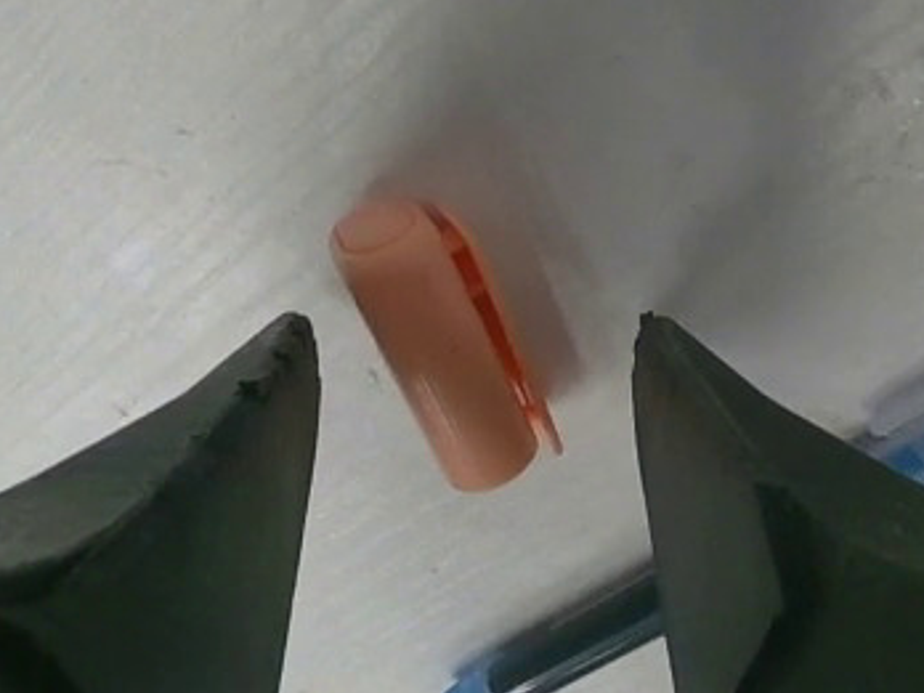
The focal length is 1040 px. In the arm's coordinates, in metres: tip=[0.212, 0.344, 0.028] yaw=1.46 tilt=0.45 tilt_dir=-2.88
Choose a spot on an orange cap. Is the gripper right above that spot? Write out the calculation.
Orange cap: at (410, 264)
Where the gripper would land: (477, 334)
Error right in the picture ≈ -0.007 m
Error up in the picture ≈ 0.015 m
Picture right, in the arm's axes = (cos(yaw), sin(yaw)) = (cos(1.46), sin(1.46)) = (0.111, 0.994)
Picture up, in the arm's axes = (-sin(yaw), cos(yaw)) = (-0.994, 0.111)
Move = error right · picture right + error up · picture up = -0.007 · (0.111, 0.994) + 0.015 · (-0.994, 0.111) = (-0.016, -0.005) m
New position = tip + move = (0.212, 0.344) + (-0.016, -0.005) = (0.196, 0.339) m
Length of the move = √((-0.016)² + (-0.005)²) = 0.017 m
Lined up (within 0.02 m)? 0.017 < 0.02, so yes
